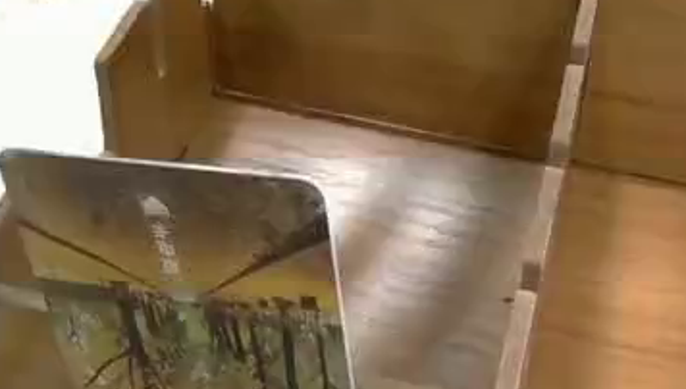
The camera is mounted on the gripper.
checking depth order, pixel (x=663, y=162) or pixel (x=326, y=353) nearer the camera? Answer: pixel (x=326, y=353)
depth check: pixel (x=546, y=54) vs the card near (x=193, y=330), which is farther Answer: pixel (x=546, y=54)
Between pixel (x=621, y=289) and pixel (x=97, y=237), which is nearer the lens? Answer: pixel (x=97, y=237)
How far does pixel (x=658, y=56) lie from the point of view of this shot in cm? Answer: about 17.9 centimetres
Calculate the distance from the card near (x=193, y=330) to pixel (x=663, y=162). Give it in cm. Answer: about 11.9 centimetres
